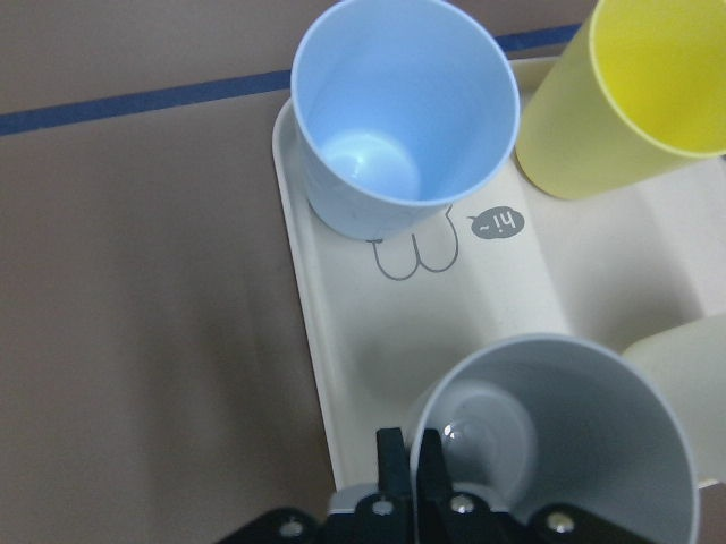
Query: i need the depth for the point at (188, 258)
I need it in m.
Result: 0.230 m
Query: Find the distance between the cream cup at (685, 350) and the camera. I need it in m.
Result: 0.205 m
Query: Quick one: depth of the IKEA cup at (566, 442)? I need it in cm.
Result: 19.4 cm
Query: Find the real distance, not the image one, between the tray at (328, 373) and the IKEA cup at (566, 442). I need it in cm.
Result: 9.9 cm
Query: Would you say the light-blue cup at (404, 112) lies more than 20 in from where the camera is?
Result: no
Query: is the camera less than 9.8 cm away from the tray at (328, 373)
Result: no
